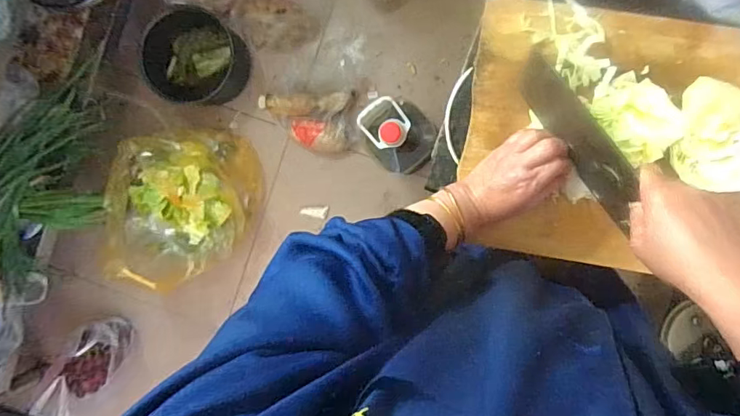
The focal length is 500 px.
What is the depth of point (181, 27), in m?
1.265
